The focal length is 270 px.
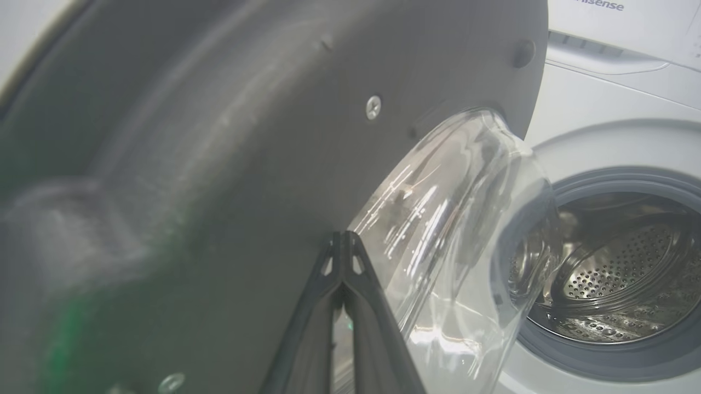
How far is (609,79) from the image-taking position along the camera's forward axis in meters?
0.31

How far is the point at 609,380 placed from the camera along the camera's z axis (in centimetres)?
37.2

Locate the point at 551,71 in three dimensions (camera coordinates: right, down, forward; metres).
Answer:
(0.260, -0.154, 0.335)

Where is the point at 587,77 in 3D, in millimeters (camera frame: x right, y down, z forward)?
(293, -140, 318)

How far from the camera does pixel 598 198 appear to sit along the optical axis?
13.55 inches

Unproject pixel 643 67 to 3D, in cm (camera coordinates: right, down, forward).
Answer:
(34.0, -14.3, 28.9)

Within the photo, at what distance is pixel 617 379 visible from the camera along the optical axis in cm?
36.6

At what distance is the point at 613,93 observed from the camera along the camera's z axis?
309mm

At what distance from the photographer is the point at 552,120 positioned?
1.141 feet

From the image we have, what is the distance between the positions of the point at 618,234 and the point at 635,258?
1.67 inches

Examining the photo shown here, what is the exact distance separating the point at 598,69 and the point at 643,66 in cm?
4.4

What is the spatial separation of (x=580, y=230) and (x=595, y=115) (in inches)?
6.50

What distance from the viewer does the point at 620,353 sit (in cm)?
37.8

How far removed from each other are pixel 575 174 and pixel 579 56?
0.483ft

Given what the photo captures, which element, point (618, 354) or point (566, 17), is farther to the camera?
point (618, 354)

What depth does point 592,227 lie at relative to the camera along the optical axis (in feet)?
1.23

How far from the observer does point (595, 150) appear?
33.2 cm

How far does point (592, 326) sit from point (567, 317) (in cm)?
3.6

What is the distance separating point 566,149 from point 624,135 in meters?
0.06
